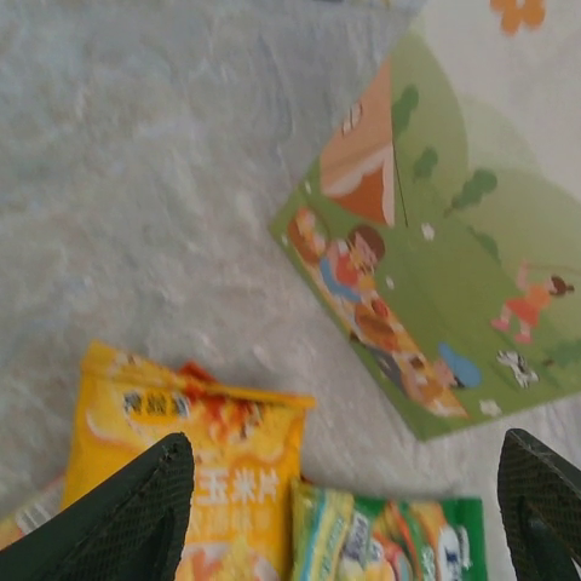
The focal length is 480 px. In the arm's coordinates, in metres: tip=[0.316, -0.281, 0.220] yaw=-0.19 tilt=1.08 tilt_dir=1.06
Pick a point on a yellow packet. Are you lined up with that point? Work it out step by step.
Yellow packet: pixel (246, 432)
Spot straight below the gripper: (148, 518)
Gap right in the picture ~ 0.034 m
Gap up in the picture ~ 0.041 m
Picture right, in the arm's axes = (cos(yaw), sin(yaw)) = (cos(-0.19), sin(-0.19)) = (0.982, -0.189)
Picture up, in the arm's axes = (-sin(yaw), cos(yaw)) = (0.189, 0.982)
Move = gap right * picture right + gap up * picture up = 0.034 * (0.982, -0.189) + 0.041 * (0.189, 0.982) = (0.041, 0.034) m
Target = tip + move = (0.316, -0.281) + (0.041, 0.034) = (0.357, -0.247) m
Length of the move = sqrt(0.041**2 + 0.034**2) = 0.053 m
Lined up (within 0.02 m)? 0.053 >= 0.02, so no
